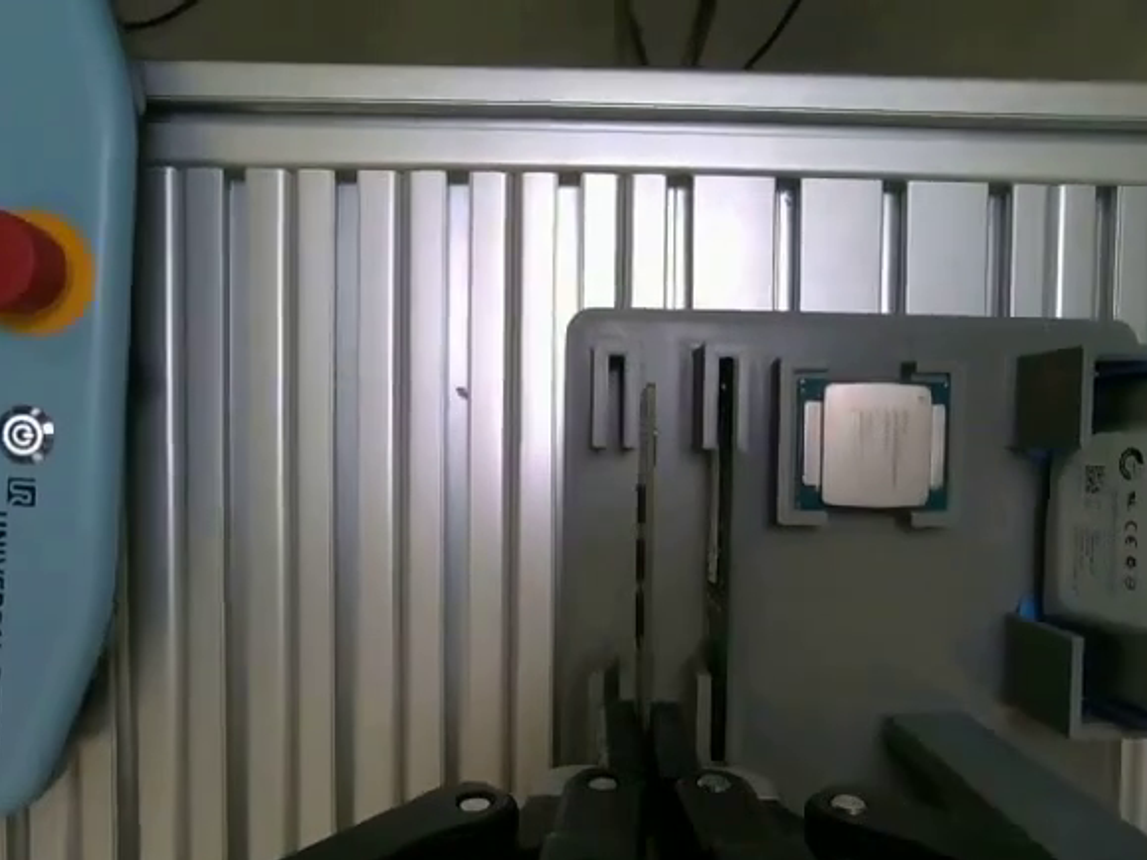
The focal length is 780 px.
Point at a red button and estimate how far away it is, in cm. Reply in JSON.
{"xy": [8, 268], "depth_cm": 21.6}
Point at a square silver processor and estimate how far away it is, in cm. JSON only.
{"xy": [874, 456], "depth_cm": 26.4}
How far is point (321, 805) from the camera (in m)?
0.286
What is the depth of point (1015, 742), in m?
0.283
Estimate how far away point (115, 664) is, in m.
0.282
